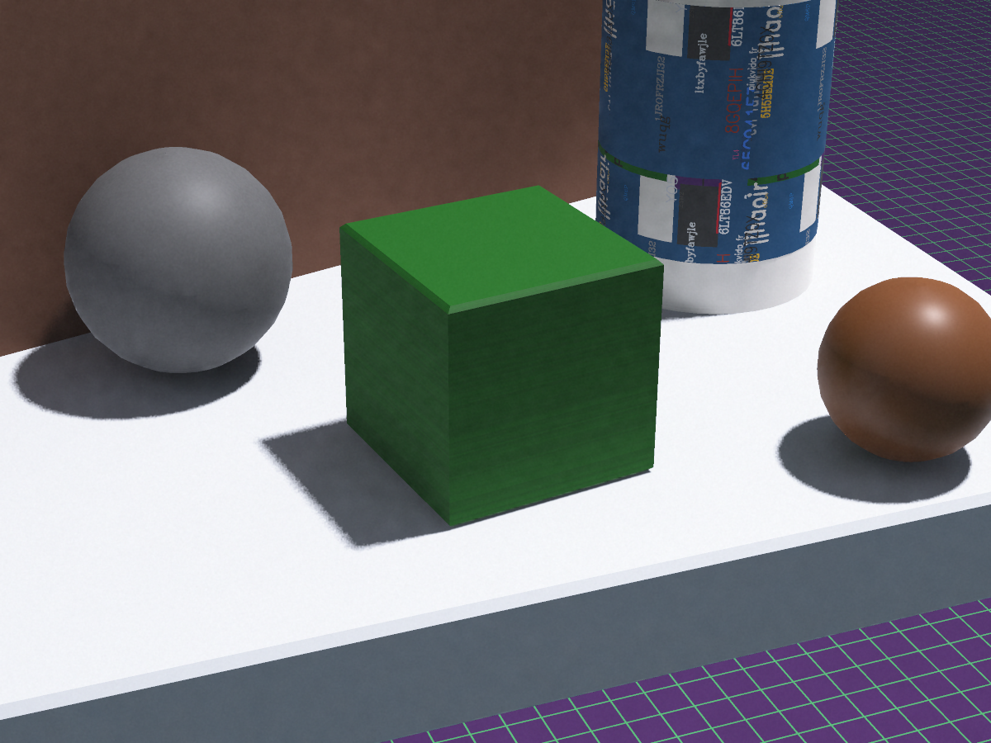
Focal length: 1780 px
* **the cube seen at [500, 350] distance from viewpoint:** 37.6 centimeters
* **the ball seen at [177, 260]–pixel [369, 76] distance:** 10.4 centimeters
* **pixel [250, 163] distance from the cube seen at [500, 350]:** 14.0 centimeters
* **estimated depth of the ball seen at [177, 260]:** 42.1 centimeters
* **real distance pixel [365, 151] to pixel [340, 328]:** 5.9 centimeters
